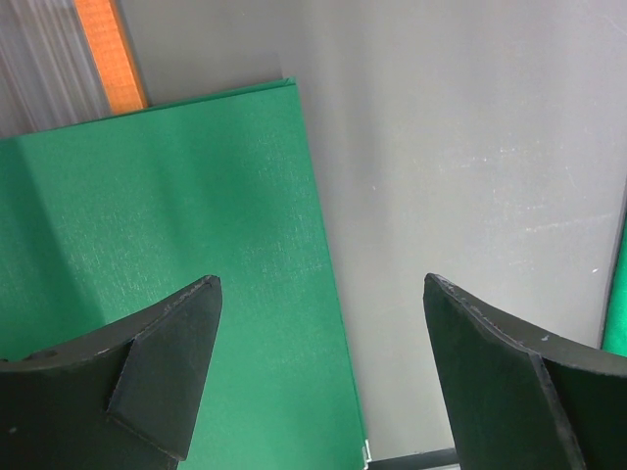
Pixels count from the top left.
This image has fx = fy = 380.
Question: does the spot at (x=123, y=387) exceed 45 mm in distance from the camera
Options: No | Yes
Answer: Yes

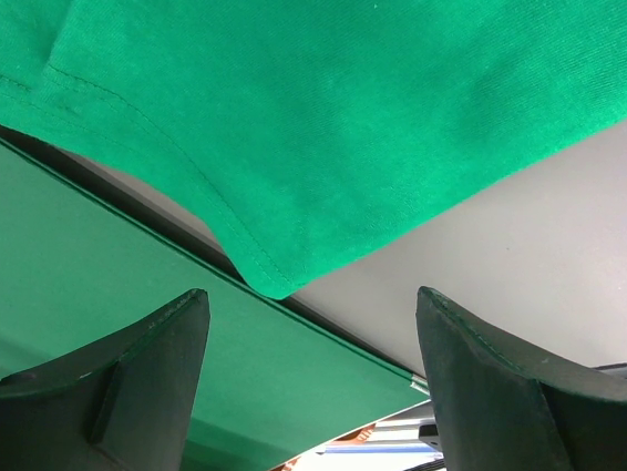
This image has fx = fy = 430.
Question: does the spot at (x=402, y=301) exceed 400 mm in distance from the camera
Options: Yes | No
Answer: No

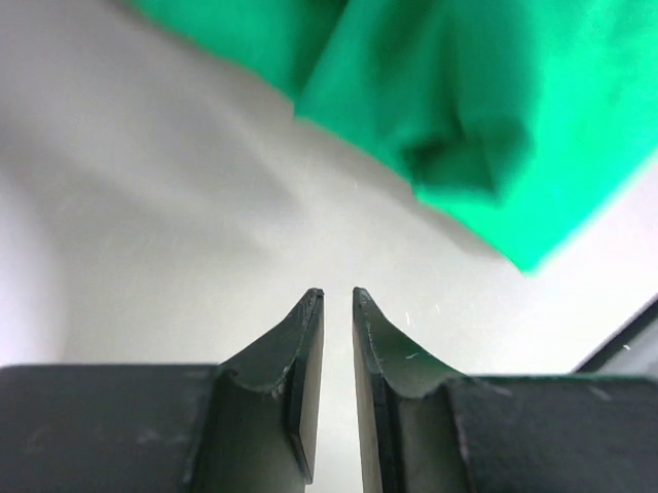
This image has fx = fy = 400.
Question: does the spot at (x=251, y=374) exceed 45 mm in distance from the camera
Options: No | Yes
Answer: Yes

